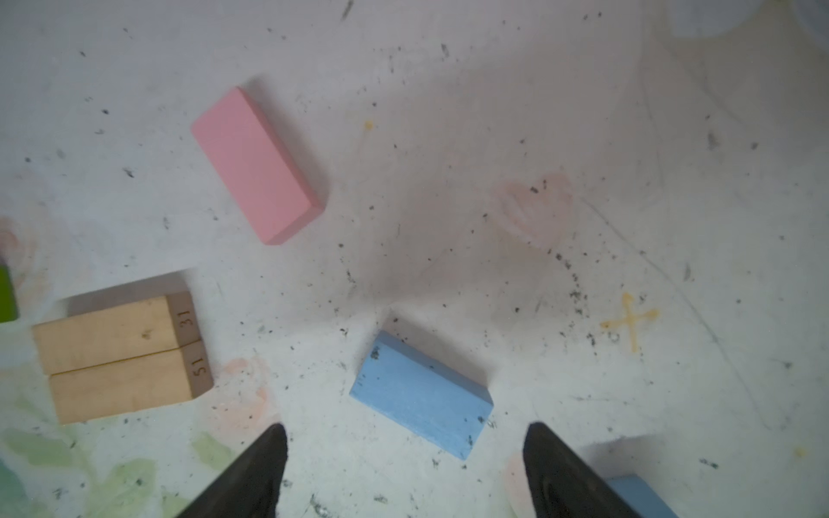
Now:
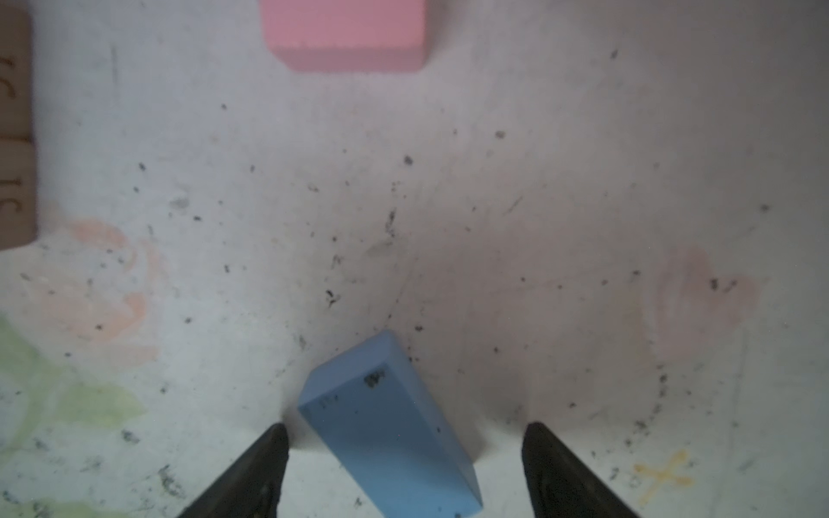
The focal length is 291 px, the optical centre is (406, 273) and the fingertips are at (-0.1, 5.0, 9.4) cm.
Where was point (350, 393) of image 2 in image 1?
[368, 368]
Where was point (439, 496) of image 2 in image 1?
[459, 410]
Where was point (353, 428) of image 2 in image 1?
[383, 390]
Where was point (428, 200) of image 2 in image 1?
[359, 255]
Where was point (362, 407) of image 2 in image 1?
[379, 374]
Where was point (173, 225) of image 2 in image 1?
[262, 341]
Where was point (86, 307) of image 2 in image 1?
[242, 409]
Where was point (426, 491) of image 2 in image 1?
[449, 411]
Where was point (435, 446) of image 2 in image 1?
[436, 377]
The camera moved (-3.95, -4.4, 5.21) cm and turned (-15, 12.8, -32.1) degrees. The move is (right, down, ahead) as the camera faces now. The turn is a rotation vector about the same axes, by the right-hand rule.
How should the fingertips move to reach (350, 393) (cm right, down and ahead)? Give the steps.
Match in image 1: (368, 368)
Lens distortion: small
Corrected for the turn = (368, 368) rotated by (15, -12.8, 32.1) degrees = (278, 242)
Parallax in y = 242 - 393 = -151 px
Pixels from centre = 242 - 273 = -31 px
Depth = (focal length · move down - pixels from centre · move ahead) / parallax = (291 · (-4.4) - (-31) · 5.21) / (-151) = (-1280.4 - (-161.51)) / (-151) = -1118.89 / (-151) = 7.4 cm
Right of the camera ≈ -1.4 cm
Down from the camera ≈ 2.8 cm
From the fingertips = (right, down, depth) - fingertips = (-1.4, 2.8, 7.4) - (-0.1, 5.0, 9.4) = (-1.3, -2.2, -2.0) cm
Between the fingers? no
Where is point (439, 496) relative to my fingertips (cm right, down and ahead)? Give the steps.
Match in image 1: (459, 410)
Lens distortion: small
Corrected for the turn = (459, 410) rotated by (15, -12.8, 32.1) degrees = (340, 319)
Parallax in y = 319 - 496 = -177 px
Pixels from centre = 319 - 273 = 46 px
Depth = (focal length · move down - pixels from centre · move ahead) / parallax = (291 · (-4.4) - 46 · 5.21) / (-177) = (-1280.4 - 239.66) / (-177) = -1520.06 / (-177) = 8.6 cm
Right of the camera ≈ 1.0 cm
Down from the camera ≈ 6.1 cm
From the fingertips = (right, down, depth) - fingertips = (1.0, 6.1, 8.6) - (-0.1, 5.0, 9.4) = (1.1, 1.1, -0.8) cm
Between the fingers? yes
